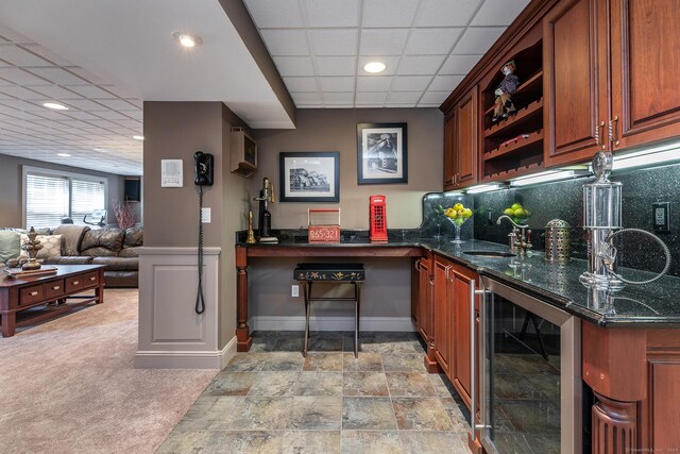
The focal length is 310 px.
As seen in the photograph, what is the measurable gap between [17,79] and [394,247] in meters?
3.53

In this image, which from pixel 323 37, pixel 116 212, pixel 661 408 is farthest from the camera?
pixel 116 212

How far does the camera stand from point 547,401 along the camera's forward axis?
40.6 inches

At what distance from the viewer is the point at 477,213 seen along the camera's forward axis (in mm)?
3160

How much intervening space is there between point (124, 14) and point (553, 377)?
225cm

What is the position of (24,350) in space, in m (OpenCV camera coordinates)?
(-2.86, 1.12, 2.82)

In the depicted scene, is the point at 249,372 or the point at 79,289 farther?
the point at 79,289

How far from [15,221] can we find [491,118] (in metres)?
8.16

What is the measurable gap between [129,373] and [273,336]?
1.20 meters

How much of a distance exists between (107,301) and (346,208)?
3.73 metres

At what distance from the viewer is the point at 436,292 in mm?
2254

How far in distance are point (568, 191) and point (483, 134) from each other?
766 mm

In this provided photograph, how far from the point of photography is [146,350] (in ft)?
8.14

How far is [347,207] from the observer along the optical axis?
329 cm

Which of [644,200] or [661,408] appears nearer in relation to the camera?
[661,408]

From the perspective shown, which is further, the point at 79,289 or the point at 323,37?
the point at 79,289

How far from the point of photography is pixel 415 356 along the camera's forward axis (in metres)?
2.65

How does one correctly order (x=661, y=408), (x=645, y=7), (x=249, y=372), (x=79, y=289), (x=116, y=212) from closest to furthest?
(x=661, y=408) < (x=645, y=7) < (x=249, y=372) < (x=79, y=289) < (x=116, y=212)

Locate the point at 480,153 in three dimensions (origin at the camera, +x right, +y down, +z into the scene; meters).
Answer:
(1.08, -0.56, 2.39)

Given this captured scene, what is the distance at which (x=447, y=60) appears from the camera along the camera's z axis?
2273 millimetres

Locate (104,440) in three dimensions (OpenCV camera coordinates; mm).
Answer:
(-1272, 1154, 1680)

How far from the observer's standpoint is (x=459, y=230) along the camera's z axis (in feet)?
9.92

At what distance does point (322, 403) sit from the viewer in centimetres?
198
